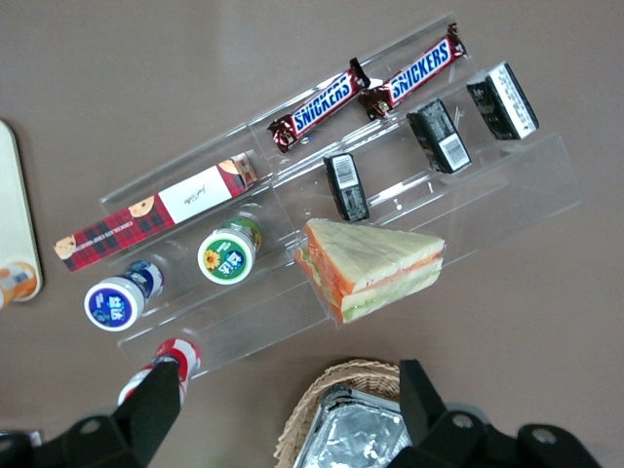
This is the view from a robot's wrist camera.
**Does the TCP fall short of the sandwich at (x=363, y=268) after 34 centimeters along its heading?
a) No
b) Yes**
a

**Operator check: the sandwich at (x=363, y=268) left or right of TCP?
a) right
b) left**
a

